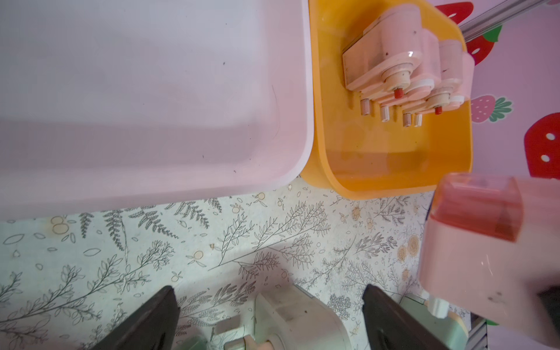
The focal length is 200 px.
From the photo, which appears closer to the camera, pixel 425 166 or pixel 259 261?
pixel 259 261

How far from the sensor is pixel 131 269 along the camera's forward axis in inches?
6.69

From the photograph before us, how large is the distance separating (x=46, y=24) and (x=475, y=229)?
31.4 cm

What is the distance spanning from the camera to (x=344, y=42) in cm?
29.0

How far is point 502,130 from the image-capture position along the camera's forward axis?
0.48 metres

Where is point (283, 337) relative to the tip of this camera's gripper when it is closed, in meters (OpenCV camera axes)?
(0.009, 0.071, 0.066)

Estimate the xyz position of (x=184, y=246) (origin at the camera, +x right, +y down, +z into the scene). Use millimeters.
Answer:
(-86, 59, 189)

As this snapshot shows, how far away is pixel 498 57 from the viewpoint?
486 millimetres

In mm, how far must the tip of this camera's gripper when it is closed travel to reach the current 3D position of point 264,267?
138

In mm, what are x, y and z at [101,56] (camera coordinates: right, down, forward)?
(-142, -97, 162)

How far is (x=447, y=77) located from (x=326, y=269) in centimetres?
29.5

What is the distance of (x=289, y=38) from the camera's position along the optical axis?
0.19 metres

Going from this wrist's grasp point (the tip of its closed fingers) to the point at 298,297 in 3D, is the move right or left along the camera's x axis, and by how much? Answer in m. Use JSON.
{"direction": "right", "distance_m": 0.027}

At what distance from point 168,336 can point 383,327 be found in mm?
93

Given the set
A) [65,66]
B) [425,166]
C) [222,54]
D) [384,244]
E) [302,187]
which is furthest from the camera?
[425,166]

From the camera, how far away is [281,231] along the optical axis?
9.37 inches

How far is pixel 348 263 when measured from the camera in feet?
0.94

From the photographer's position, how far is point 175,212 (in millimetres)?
187

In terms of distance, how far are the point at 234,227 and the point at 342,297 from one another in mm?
191

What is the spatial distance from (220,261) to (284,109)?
0.530 ft

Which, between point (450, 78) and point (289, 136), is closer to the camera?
point (289, 136)

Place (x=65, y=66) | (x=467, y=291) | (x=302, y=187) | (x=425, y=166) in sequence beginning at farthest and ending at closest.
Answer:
(x=425, y=166)
(x=302, y=187)
(x=65, y=66)
(x=467, y=291)

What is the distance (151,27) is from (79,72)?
0.07 meters

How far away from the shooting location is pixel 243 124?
0.22m

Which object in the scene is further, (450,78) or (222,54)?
(450,78)

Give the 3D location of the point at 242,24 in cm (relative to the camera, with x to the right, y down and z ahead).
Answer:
(-3.4, -16.5, 21.9)

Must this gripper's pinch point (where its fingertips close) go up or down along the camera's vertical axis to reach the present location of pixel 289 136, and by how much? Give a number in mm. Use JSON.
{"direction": "up", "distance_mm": 92}
